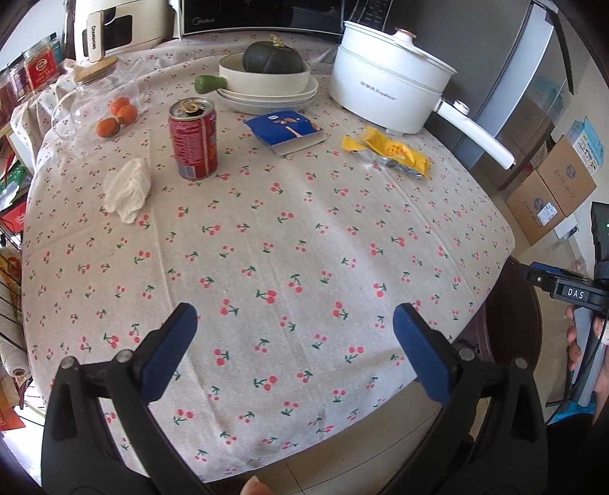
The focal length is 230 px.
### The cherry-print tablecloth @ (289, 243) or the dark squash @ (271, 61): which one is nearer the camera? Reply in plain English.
The nearer to the camera, of the cherry-print tablecloth @ (289, 243) and the dark squash @ (271, 61), is the cherry-print tablecloth.

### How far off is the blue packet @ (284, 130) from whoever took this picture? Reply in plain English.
The blue packet @ (284, 130) has a depth from the camera of 28.2 centimeters.

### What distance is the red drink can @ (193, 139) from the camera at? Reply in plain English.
The depth of the red drink can @ (193, 139) is 20.3 centimeters.

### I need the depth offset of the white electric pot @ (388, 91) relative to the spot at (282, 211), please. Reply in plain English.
The camera's distance to the white electric pot @ (388, 91) is greater than its distance to the spot at (282, 211) by 6.1 centimeters.

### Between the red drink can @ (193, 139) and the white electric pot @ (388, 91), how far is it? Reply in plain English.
The Euclidean distance from the white electric pot @ (388, 91) to the red drink can @ (193, 139) measures 31.5 centimeters.

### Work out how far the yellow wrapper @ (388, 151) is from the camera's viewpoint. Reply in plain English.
Seen from the camera, the yellow wrapper @ (388, 151) lies at a depth of 32.2 centimeters.

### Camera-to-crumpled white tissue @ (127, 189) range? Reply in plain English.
Looking through the camera, the crumpled white tissue @ (127, 189) is about 20.1 centimeters away.

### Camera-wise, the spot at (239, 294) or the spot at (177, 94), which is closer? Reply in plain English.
Between the spot at (239, 294) and the spot at (177, 94), the lens is nearest to the spot at (239, 294).

